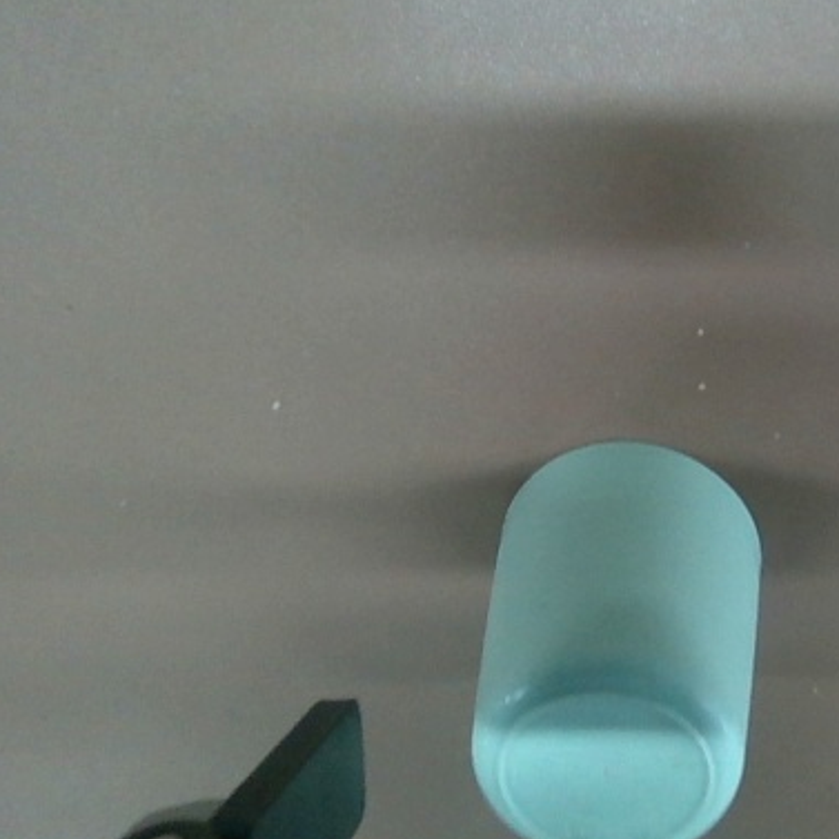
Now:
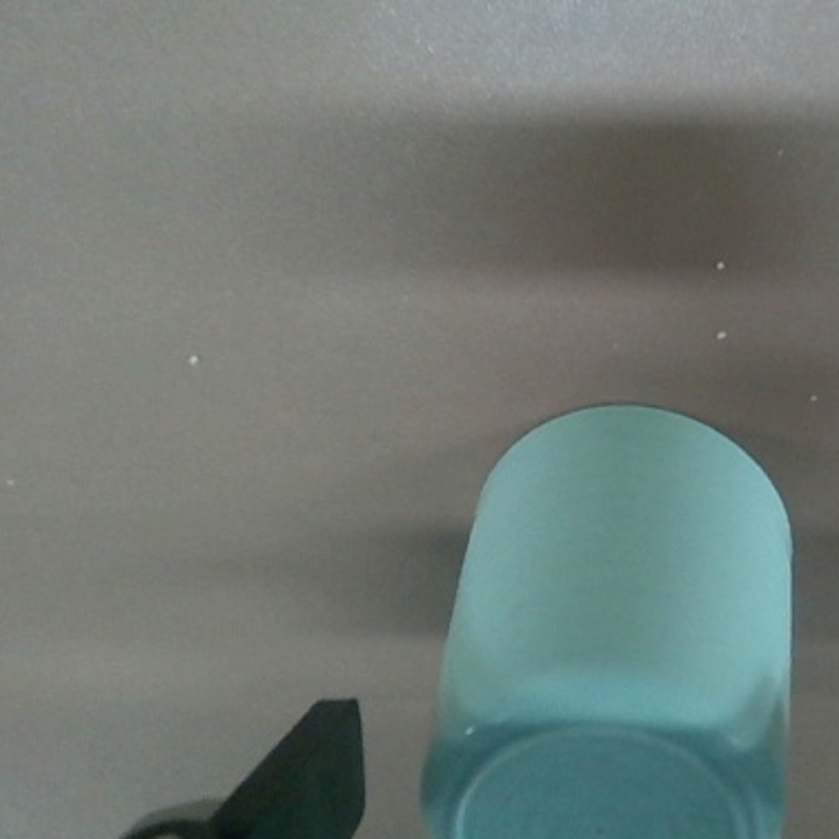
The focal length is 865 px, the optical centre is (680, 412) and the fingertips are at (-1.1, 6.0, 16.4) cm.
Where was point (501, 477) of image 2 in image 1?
[525, 495]
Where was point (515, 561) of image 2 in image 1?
[538, 569]
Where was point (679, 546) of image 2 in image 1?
[670, 561]
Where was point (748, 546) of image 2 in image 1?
[726, 561]
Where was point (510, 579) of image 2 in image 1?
[534, 583]
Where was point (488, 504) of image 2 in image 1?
[514, 518]
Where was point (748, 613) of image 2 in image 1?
[724, 612]
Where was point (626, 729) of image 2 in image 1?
[625, 696]
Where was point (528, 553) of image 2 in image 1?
[549, 562]
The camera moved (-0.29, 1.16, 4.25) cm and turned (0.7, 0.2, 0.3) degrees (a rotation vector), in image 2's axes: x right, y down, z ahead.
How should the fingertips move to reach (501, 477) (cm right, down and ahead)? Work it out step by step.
Match in image 1: (525, 495)
Lens distortion: small
Corrected for the turn = (525, 495) rotated by (-0.7, -0.2, -0.3) degrees = (522, 507)
Disparity in y = 507 - 477 = 30 px
Pixels from centre = 507 - 412 = 95 px
Depth = (focal length * move down - pixels from centre * move ahead) / disparity = (865 * 1.16 - 95 * 4.25) / 30 = (1003.4 - 403.75) / 30 = 599.65 / 30 = 20.0 cm
Right of the camera = (x - centre x) * depth / focal length = (501 - 680) * 20.0 / 865 = -4.1 cm
Down from the camera = (y - centre y) * depth / focal length = (477 - 412) * 20.0 / 865 = 1.5 cm
Offset = (right, down, depth) - fingertips = (-4.1, 1.5, 20.0) - (-1.1, 6.0, 16.4) = (-3.0, -4.5, 3.6) cm
If I closed now, would that point be between the fingertips? no
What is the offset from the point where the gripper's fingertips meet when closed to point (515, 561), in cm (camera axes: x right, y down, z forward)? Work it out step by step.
Match in image 1: (538, 569)
Lens distortion: small, but there's too little parallax to triangulate reliably
Depth by eye ≈ 15.6 cm
Right of the camera = (x - centre x) * depth / focal length = (515 - 680) * 15.6 / 865 = -3.0 cm
Down from the camera = (y - centre y) * depth / focal length = (561 - 412) * 15.6 / 865 = 2.7 cm
Offset = (right, down, depth) - fingertips = (-3.0, 2.7, 15.6) - (-1.1, 6.0, 16.4) = (-1.9, -3.3, -0.8) cm
If I closed now, would that point be between the fingertips? no
